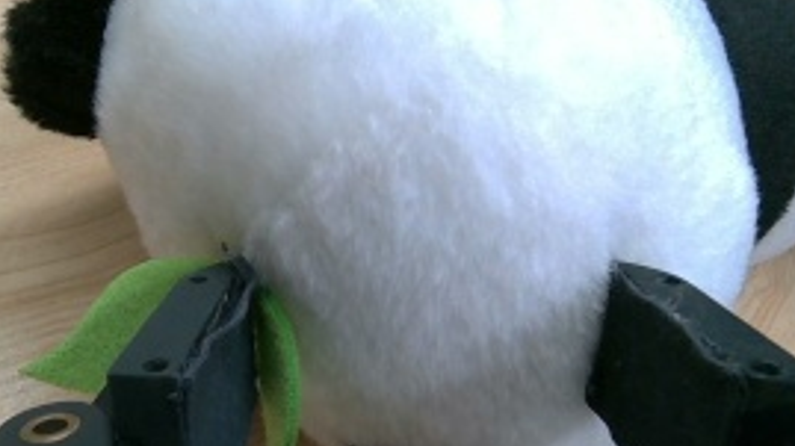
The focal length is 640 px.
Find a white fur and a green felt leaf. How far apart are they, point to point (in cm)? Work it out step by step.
White fur: at (427, 119), depth ≈ 9.2 cm
Green felt leaf: at (72, 367), depth ≈ 11.0 cm
Difference across the image ≈ 7.0 cm
Depth difference = 11.0 - 9.2 = 1.8 cm
Straight-line distance = √(difference across the image² + depth difference²) = √(7.0² + 1.8²) = 7.2 cm
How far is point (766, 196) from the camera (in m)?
0.127
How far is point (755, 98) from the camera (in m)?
0.119
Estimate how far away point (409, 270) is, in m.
0.102
